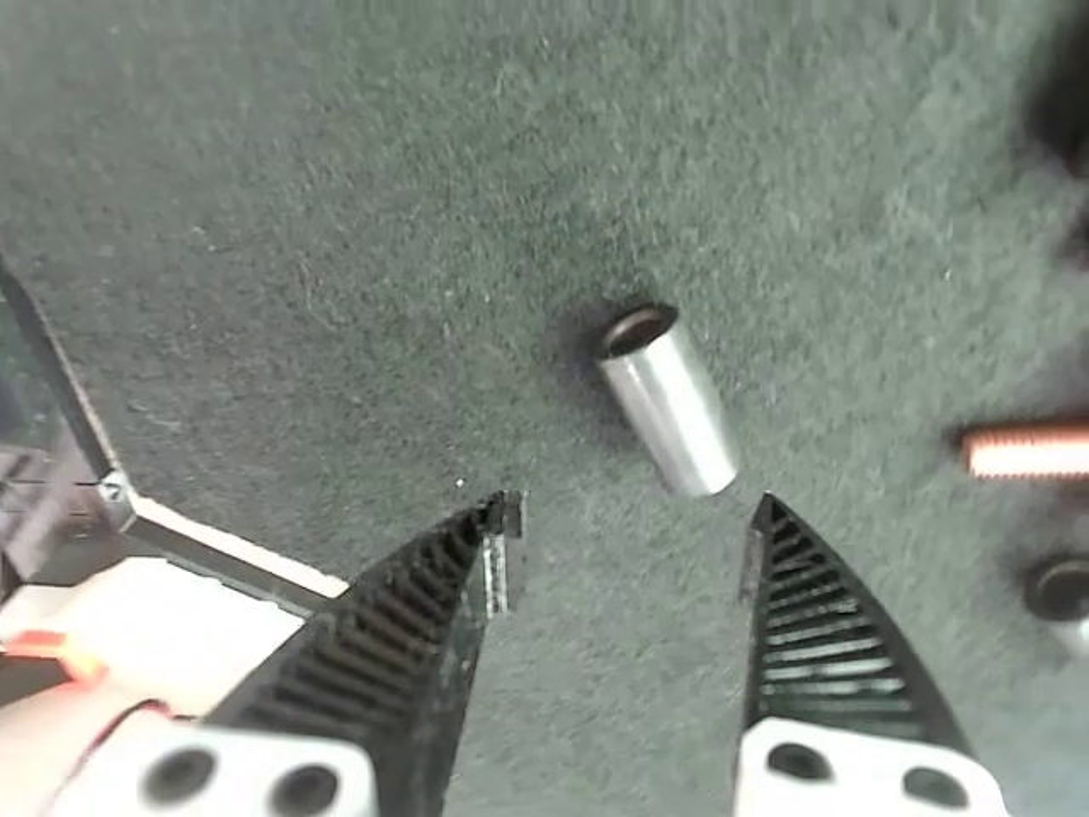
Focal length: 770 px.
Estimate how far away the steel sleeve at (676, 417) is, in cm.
16.4
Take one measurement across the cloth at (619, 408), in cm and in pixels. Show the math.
Real size ≈ 20.7 cm
Edges: (96, 408), (1055, 408)
Apparent size = 1055 - 96 = 959 px
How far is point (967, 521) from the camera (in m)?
0.177
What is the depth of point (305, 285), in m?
0.157
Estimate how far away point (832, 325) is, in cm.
15.6
